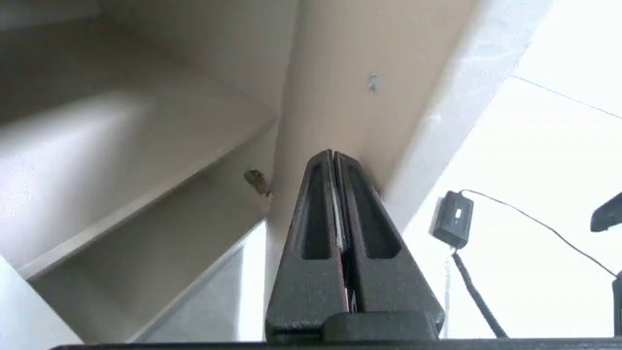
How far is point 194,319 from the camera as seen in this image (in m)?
0.68

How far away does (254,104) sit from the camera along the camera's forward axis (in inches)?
21.17
